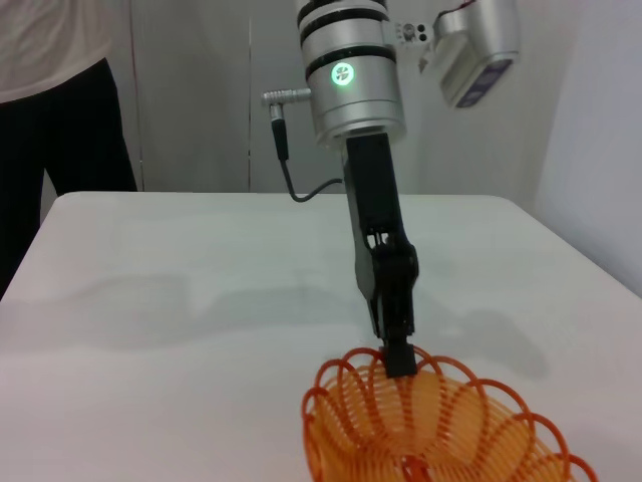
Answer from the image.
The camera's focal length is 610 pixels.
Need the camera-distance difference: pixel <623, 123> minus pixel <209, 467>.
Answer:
31.6 centimeters
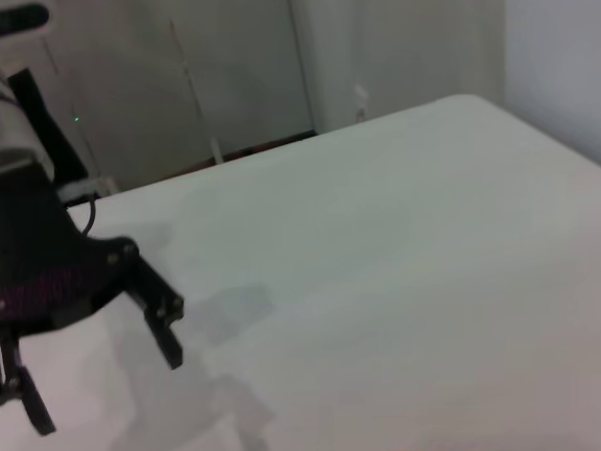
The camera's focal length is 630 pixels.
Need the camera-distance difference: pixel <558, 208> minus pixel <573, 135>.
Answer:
-11.6 centimeters
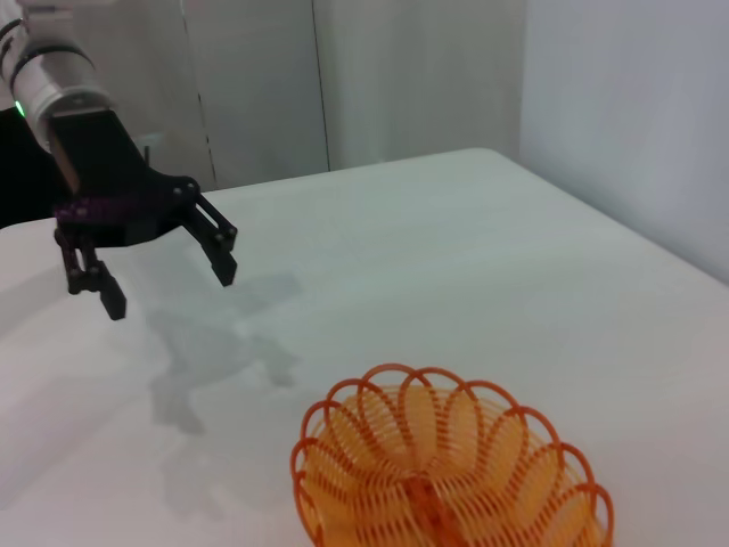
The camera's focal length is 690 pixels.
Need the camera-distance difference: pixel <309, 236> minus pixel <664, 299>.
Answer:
12.2 centimeters
